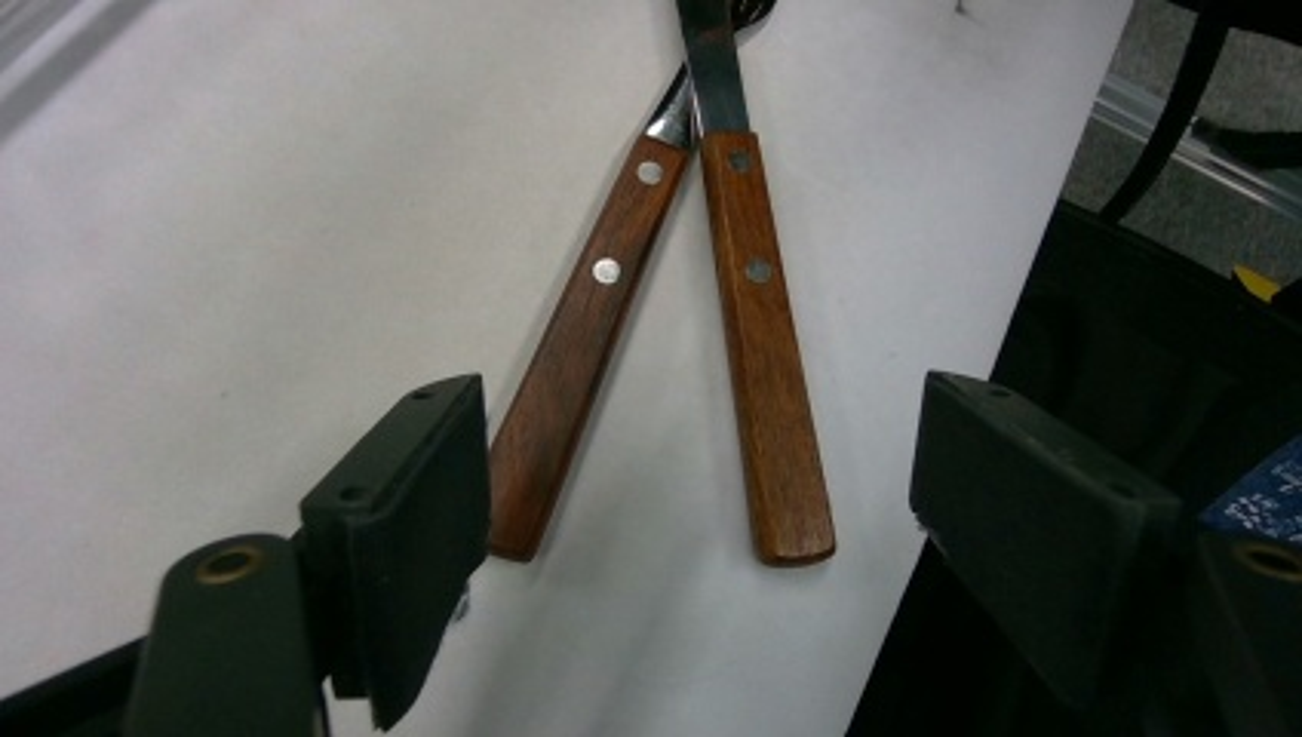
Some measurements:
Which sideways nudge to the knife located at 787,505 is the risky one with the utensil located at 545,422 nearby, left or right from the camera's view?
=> Left.
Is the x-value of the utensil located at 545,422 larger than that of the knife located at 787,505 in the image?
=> No.
